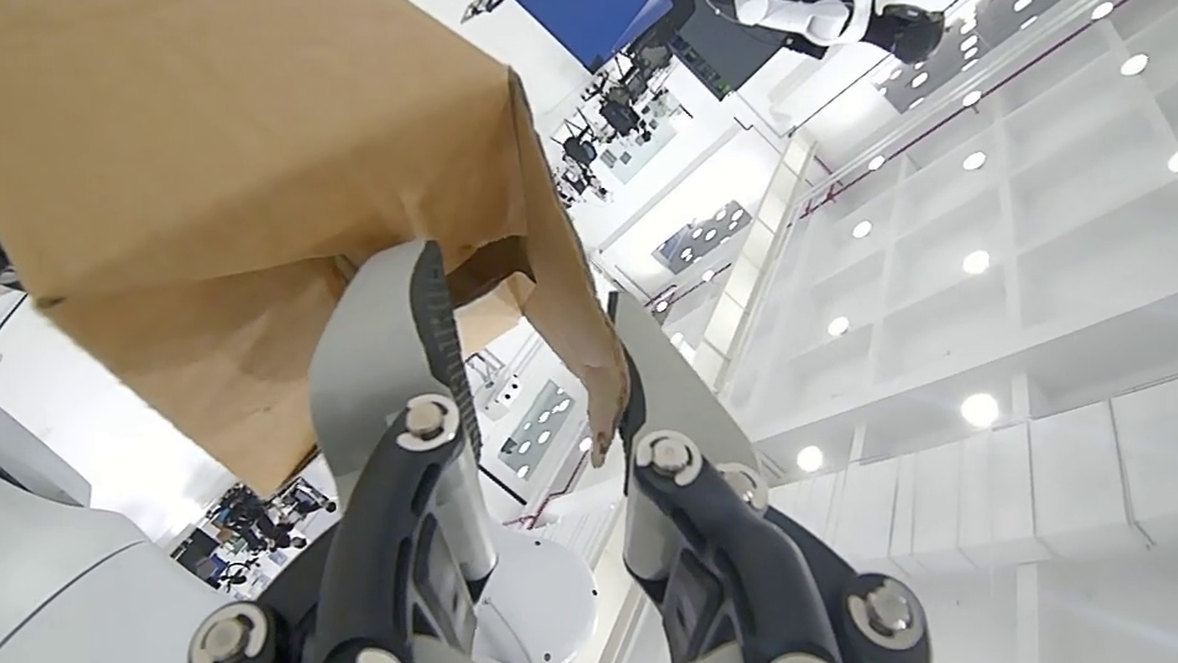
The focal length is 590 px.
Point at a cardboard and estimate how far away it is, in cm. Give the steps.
Position in the image: (193, 118)
Edge pixels: (23, 277), (520, 87)
Span in pixels = sqrt((520 - 23)**2 + (277 - 87)**2) = 532 px
Real span ~ 10.1 cm
Depth = focal length * real span / span in pixels = 590 * 10.1 / 532 = 11.2 cm
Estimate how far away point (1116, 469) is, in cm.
429.5
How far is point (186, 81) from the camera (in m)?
0.122
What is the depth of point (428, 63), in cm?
12.9
